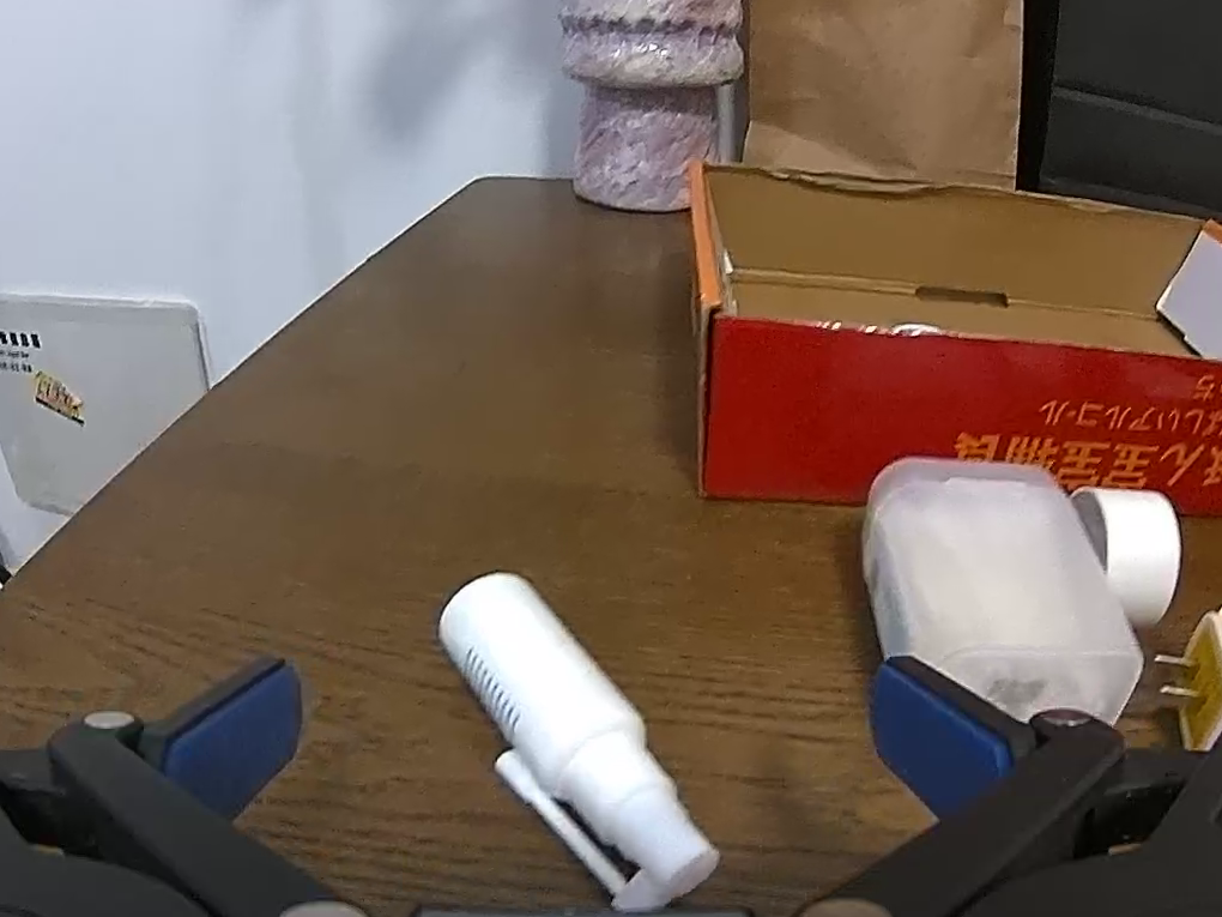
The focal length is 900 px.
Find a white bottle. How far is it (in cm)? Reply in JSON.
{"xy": [544, 692], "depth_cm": 20.2}
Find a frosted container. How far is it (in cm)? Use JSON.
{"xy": [977, 556], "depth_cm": 22.2}
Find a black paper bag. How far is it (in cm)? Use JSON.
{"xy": [1190, 53], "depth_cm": 47.7}
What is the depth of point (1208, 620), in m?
0.21
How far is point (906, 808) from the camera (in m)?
0.20
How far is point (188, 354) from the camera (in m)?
0.93
